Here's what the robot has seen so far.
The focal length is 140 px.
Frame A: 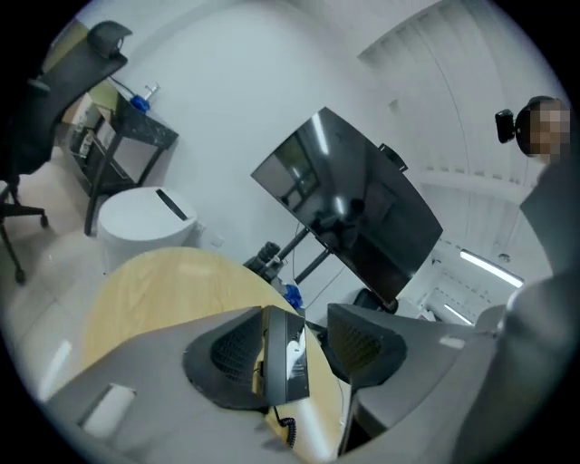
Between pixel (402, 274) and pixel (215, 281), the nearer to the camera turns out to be pixel (215, 281).
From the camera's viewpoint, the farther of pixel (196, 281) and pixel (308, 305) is pixel (308, 305).
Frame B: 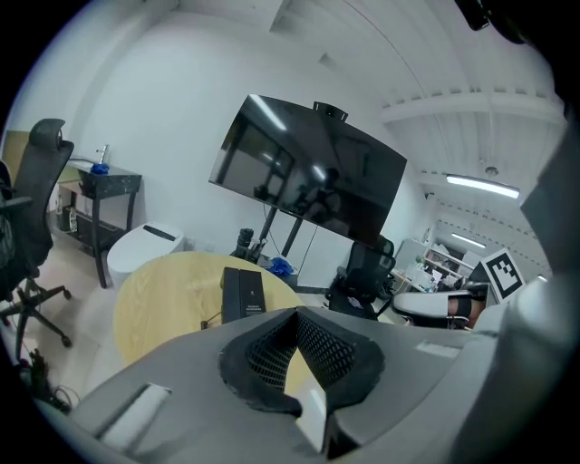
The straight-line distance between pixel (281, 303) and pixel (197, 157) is 45.1 in.
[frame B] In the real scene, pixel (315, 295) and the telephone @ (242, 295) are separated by 67.4 in, point to point.
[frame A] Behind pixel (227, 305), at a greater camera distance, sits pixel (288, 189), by 17.9 in.
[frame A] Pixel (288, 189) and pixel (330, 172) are 10.0 in apart.
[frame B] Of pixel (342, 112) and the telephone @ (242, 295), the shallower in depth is the telephone @ (242, 295).
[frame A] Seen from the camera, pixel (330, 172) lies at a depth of 28.0 in.
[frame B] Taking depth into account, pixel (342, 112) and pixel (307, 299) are 75.0 in apart.
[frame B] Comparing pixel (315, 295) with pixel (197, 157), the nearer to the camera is pixel (197, 157).
